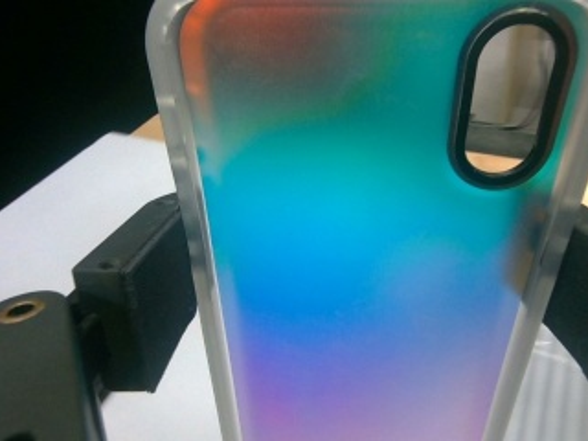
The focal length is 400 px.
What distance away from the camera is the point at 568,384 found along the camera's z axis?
0.23 m

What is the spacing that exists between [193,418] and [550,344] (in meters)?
0.25

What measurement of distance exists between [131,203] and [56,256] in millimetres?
95

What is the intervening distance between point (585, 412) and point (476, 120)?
162.7cm

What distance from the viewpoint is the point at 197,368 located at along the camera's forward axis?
0.31 m

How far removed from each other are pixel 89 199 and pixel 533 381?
0.51 metres

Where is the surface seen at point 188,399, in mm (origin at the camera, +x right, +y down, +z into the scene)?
(-76, 130, 296)

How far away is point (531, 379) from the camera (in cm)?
23.9

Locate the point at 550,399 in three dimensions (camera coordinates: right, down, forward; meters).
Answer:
(0.155, 0.109, 0.228)

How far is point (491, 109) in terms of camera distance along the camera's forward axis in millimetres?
1656

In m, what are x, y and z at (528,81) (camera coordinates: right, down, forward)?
(0.951, -0.564, 1.536)

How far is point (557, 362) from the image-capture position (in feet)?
0.79

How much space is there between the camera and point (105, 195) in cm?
51.5

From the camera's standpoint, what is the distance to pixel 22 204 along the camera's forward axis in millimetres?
545

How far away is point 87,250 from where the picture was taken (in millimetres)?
447

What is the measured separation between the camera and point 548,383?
0.768ft
